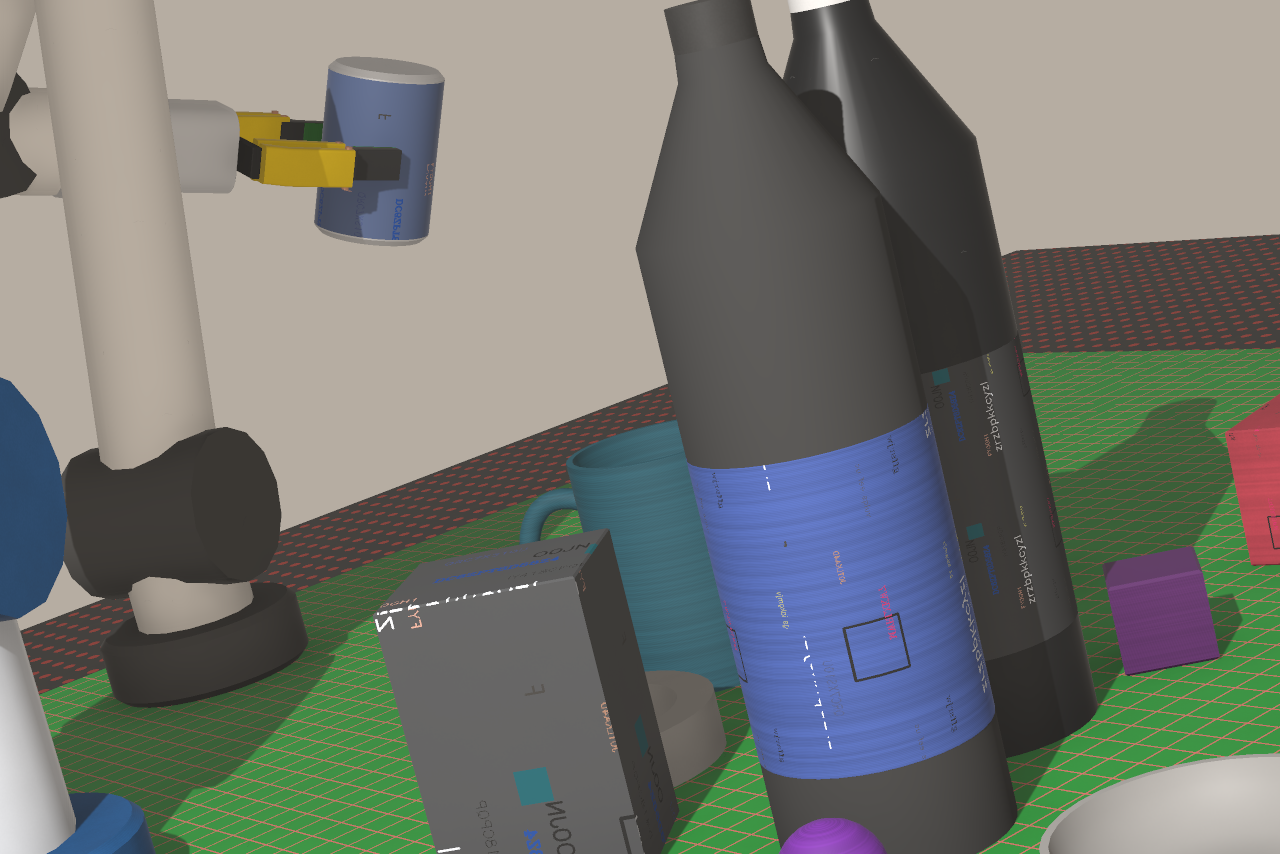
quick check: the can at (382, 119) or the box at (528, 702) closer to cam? box
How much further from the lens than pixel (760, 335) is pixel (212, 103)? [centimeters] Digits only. 72.9
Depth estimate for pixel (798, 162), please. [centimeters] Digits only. 87.9
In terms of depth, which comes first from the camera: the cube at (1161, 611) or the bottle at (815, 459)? bottle
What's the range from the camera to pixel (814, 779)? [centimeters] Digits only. 91.4
